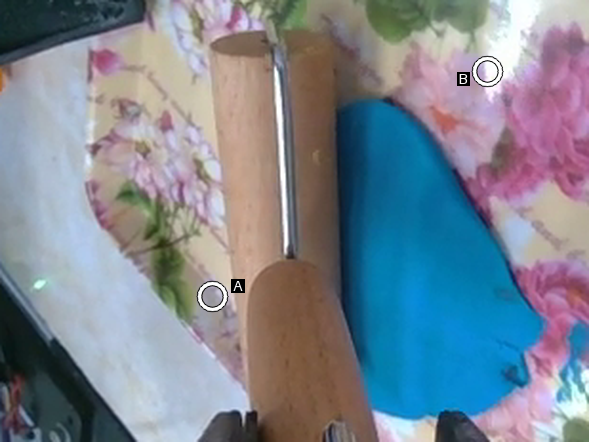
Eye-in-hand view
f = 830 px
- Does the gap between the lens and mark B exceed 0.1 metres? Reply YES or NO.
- YES.
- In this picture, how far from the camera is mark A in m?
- About 0.318 metres.
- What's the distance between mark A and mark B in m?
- About 0.163 metres.
